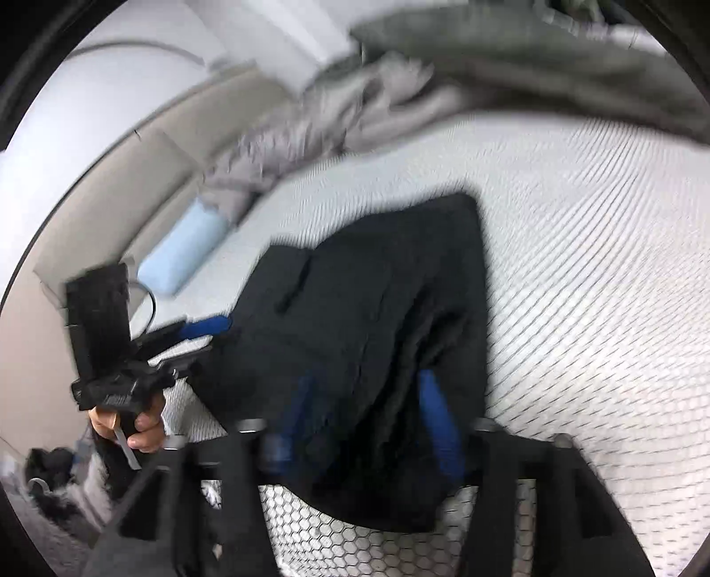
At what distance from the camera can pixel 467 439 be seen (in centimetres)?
6.6

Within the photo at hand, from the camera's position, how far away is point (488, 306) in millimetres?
168

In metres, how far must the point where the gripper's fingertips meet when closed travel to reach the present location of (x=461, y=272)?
0.113

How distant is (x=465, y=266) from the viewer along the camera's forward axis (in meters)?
0.197

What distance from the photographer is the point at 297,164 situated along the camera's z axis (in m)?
0.740

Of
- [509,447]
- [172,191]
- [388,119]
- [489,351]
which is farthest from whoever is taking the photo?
[172,191]

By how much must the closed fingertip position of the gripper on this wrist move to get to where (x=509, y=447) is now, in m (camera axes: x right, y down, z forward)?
(0.038, 0.003, -0.071)

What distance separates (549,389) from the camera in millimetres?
116

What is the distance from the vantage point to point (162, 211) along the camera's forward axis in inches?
39.09

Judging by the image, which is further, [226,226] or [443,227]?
[226,226]

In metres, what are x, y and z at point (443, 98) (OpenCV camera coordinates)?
(0.170, -0.429, 0.445)

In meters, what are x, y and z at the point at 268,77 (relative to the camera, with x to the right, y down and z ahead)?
(-0.652, -1.536, 1.317)

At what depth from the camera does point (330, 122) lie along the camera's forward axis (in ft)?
1.910

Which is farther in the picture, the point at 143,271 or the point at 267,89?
the point at 267,89

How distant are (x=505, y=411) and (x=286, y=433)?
113 millimetres

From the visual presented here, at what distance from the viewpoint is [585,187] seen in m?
0.177

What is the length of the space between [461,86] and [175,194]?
4.304 ft

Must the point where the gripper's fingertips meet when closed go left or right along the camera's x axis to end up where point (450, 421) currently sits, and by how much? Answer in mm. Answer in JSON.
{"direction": "right", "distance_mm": 25}

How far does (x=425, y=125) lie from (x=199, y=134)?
4.287 ft

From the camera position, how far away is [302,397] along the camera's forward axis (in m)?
0.086

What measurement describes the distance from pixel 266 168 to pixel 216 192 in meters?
0.195

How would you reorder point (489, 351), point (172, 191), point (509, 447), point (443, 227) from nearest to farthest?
1. point (509, 447)
2. point (489, 351)
3. point (443, 227)
4. point (172, 191)

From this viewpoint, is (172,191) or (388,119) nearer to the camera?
(388,119)

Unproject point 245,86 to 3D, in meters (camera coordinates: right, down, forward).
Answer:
(-0.759, -1.378, 1.225)

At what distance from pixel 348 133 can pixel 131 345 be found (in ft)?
2.041

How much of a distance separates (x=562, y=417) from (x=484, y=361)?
0.059 meters

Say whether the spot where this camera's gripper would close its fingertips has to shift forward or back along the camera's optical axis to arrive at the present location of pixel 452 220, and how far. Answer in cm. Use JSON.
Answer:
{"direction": "forward", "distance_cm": 10.8}
